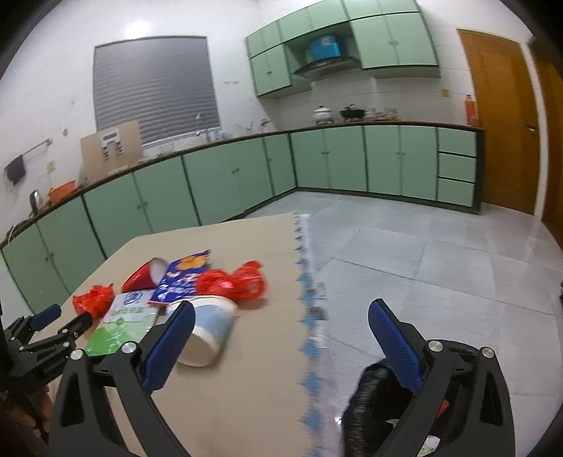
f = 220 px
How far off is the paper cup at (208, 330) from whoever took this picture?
19 cm
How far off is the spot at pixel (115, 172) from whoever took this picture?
134 cm
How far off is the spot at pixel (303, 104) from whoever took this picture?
266 cm
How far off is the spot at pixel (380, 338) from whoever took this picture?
9 cm
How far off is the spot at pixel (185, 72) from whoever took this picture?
174 cm
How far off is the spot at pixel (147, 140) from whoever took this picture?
171 cm
